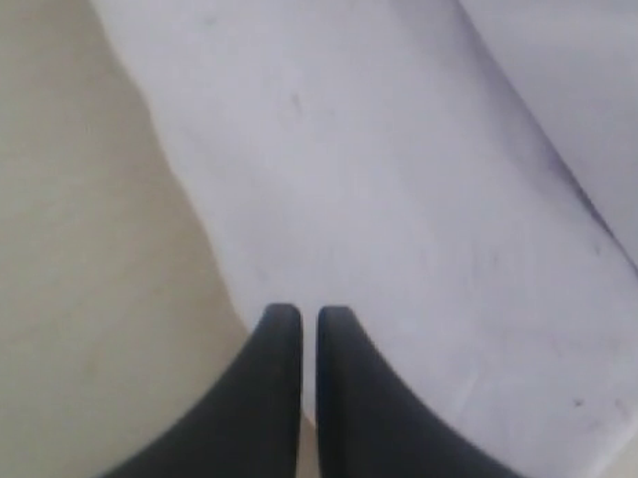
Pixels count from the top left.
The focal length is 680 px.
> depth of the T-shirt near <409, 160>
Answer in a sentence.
The depth of the T-shirt near <409, 160> is 17.8 centimeters.
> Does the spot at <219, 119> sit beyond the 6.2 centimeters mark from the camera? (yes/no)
Yes.
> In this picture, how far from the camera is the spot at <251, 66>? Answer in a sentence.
From where the picture was taken, the spot at <251, 66> is about 15.8 centimeters away.
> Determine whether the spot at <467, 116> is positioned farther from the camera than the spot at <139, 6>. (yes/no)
Yes.
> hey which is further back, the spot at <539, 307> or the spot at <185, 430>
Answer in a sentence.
Between the spot at <539, 307> and the spot at <185, 430>, the more distant from the lens is the spot at <539, 307>.
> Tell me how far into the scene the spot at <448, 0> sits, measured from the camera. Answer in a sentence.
The camera is separated from the spot at <448, 0> by 18.5 centimeters.
